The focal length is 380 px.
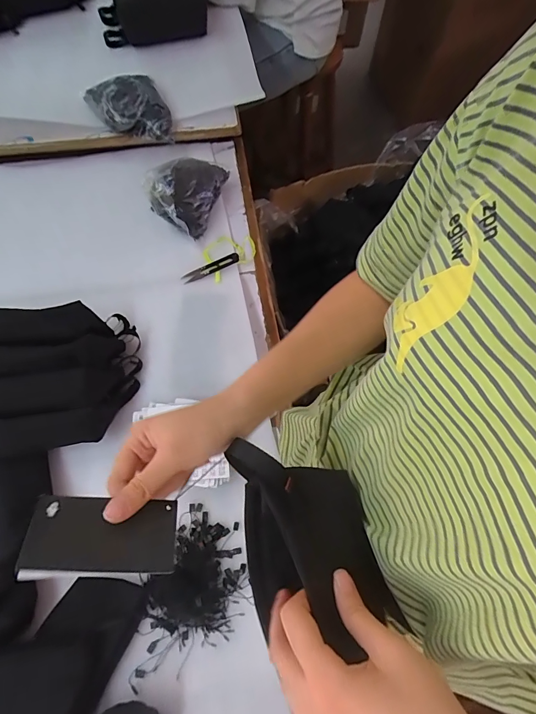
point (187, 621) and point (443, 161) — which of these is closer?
point (443, 161)

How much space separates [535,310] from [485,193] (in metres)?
0.08

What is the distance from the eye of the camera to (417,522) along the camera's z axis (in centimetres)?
24.6

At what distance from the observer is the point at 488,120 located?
21.8cm

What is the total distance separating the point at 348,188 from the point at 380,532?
0.98 meters

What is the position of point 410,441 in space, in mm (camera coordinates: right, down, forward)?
(92, 54, 247)

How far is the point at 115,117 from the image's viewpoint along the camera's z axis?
2.227 feet

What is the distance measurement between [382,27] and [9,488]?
8.631 ft

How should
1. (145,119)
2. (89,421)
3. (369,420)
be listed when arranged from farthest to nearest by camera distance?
(145,119) > (89,421) > (369,420)

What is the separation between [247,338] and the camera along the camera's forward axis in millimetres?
591

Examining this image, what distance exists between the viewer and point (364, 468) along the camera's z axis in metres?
0.31

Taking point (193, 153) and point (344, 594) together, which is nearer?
point (344, 594)

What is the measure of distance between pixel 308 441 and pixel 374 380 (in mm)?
182

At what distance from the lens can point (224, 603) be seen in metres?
0.45

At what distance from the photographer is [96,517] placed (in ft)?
0.83

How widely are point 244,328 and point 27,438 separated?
324mm

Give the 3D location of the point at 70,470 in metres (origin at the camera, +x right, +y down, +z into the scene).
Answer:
(-0.261, 0.150, 0.505)

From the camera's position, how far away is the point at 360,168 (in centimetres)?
103.5

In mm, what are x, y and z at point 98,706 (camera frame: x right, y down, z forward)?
(-175, 359, 393)

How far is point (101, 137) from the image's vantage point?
28.97 inches

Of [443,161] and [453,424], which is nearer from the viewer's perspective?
[453,424]

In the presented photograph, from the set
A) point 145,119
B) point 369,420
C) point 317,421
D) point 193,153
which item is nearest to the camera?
point 369,420

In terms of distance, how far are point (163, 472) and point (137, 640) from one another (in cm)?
30.3
